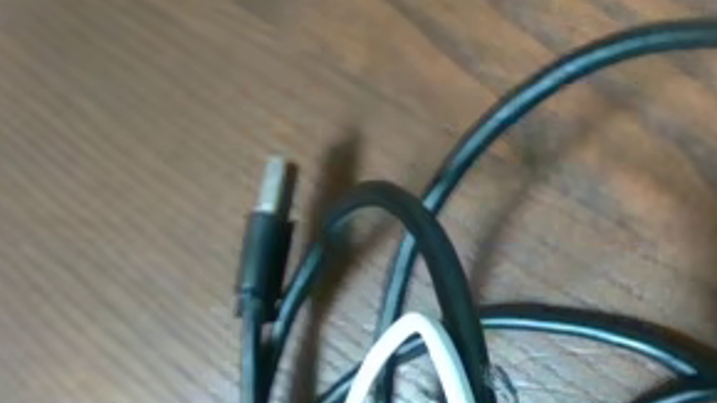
Operator: What's the depth of the spot at x=129, y=186 in this frame, in m?
Robot: 0.212 m.
Operator: What's the depth of the spot at x=463, y=28 in this frame, in m?
Robot: 0.180 m.
Operator: What's the depth of the spot at x=582, y=394 in this frame, in m?
Robot: 0.157 m.
Operator: What's the depth of the spot at x=621, y=226 in this frame, in m?
Robot: 0.158 m.
Operator: What's the depth of the spot at x=698, y=354 in this frame, in m?
Robot: 0.148 m.
Operator: What's the depth of the spot at x=592, y=369 in this frame, in m?
Robot: 0.157 m.
